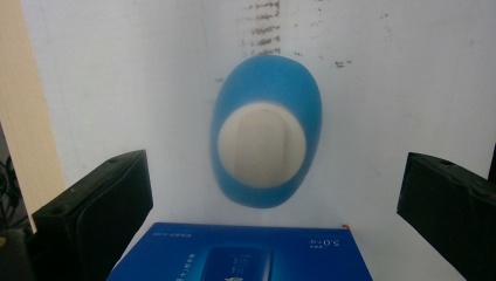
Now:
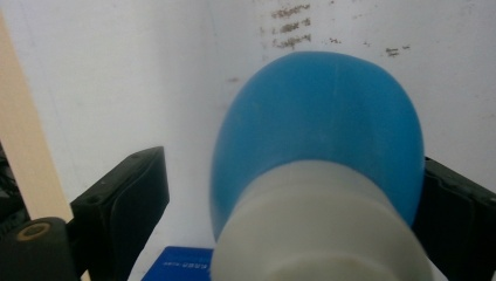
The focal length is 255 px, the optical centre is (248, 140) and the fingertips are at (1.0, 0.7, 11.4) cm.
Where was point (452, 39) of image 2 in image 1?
[380, 57]
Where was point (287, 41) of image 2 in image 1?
[262, 52]
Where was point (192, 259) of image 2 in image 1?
[178, 230]
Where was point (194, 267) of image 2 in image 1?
[180, 236]
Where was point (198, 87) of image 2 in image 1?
[190, 84]
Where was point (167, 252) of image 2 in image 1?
[156, 226]
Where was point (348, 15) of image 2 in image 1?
[307, 35]
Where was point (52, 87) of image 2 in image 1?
[61, 79]
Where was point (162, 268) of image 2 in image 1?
[151, 237]
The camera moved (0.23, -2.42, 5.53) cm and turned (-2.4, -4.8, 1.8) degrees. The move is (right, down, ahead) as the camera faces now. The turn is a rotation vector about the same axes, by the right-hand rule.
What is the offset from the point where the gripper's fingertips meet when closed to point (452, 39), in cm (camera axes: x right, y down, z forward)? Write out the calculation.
Same point in image 1: (380, 57)
Lens distortion: small
Without the rotation = (380, 57) rotated by (2.4, 4.8, -1.8) degrees = (408, 36)
Parallax in x = 408 - 452 = -44 px
Pixels from centre = 408 - 248 = 160 px
Depth = (focal length × move right - pixels from centre × move ahead) / parallax = (255 × 0.23 - 160 × 5.53) / (-44) = (58.65 - 884.8) / (-44) = -826.15 / (-44) = 18.8 cm
Right of the camera ≈ 15.2 cm
Down from the camera ≈ -7.6 cm
From the fingertips = (right, down, depth) - fingertips = (15.2, -7.6, 18.8) - (1.0, 0.7, 11.4) = (14.2, -8.3, 7.4) cm
Between the fingers? no
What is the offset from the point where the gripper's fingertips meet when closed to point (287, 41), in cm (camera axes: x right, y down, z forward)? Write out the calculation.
Same point in image 1: (262, 52)
Lens distortion: small
Without the rotation = (262, 52) rotated by (2.4, 4.8, -1.8) degrees = (281, 38)
Parallax in x = 281 - 287 = -6 px, too small to triangulate
Depth by eye ≈ 20.3 cm
Right of the camera = (x - centre x) × depth / focal length = (287 - 248) × 20.3 / 255 = 3.1 cm
Down from the camera = (y - centre y) × depth / focal length = (41 - 140) × 20.3 / 255 = -7.9 cm
From the fingertips = (right, down, depth) - fingertips = (3.1, -7.9, 20.3) - (1.0, 0.7, 11.4) = (2.1, -8.6, 8.9) cm
Between the fingers? no
